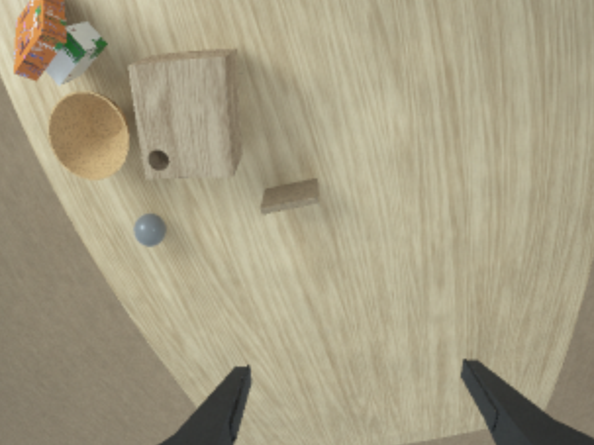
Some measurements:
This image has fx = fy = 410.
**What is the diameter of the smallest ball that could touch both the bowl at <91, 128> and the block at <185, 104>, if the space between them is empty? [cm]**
1.3 cm

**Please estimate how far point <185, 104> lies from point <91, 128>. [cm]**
14.6 cm

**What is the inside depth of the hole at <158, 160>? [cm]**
2.3 cm

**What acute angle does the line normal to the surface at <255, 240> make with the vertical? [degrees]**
0 degrees

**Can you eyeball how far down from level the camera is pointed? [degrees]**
58 degrees

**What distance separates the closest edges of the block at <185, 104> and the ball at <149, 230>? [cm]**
6.8 cm

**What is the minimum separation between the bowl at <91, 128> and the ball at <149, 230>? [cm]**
7.2 cm

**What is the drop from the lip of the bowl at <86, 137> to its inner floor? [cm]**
4.8 cm

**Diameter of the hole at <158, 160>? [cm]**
2.2 cm

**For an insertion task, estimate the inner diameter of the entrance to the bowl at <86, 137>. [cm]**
9.3 cm

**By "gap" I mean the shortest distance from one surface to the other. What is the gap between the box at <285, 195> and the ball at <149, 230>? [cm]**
12.4 cm

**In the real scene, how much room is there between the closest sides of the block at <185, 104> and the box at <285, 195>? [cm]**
4.6 cm

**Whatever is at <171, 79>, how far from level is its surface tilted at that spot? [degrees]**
0 degrees

